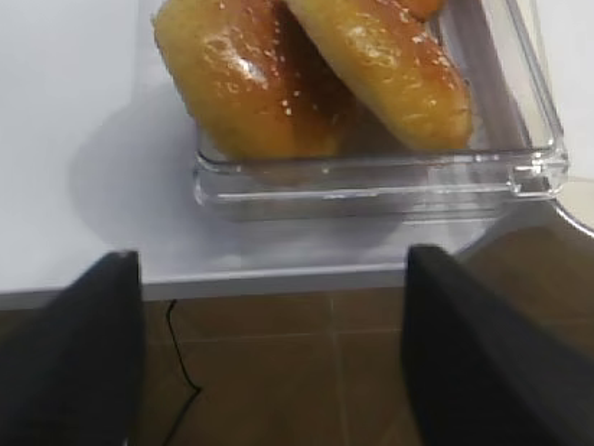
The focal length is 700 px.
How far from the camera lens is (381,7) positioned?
0.821 feet

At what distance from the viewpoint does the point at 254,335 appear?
112.1cm

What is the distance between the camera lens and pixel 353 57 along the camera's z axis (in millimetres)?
238

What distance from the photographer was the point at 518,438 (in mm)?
76

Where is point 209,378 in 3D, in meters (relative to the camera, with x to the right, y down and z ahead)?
(-0.132, 0.234, 1.087)

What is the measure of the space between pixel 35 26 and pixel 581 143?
267mm

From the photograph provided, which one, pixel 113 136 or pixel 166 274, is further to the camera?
pixel 113 136

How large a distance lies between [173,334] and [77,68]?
0.832 m

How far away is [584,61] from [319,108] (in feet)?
0.510

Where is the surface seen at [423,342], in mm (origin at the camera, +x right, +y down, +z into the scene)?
(19, 18, 111)

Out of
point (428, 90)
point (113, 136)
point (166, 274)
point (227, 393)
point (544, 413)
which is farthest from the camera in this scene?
point (227, 393)

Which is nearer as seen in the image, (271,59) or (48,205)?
(271,59)

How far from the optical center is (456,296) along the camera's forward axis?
0.100m

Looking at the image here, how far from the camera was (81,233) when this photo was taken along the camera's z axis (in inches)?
11.44

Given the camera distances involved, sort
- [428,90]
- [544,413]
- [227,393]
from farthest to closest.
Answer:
[227,393] > [428,90] > [544,413]

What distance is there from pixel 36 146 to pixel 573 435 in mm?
287

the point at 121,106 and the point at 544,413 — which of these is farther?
the point at 121,106

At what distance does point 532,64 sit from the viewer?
0.968 feet

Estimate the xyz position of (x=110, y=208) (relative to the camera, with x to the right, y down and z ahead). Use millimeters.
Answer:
(-79, -6, 296)

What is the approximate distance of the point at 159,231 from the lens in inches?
11.49

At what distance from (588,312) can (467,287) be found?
1.136 metres

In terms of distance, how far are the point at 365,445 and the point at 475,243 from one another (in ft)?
2.678

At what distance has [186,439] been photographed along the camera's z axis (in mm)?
1046
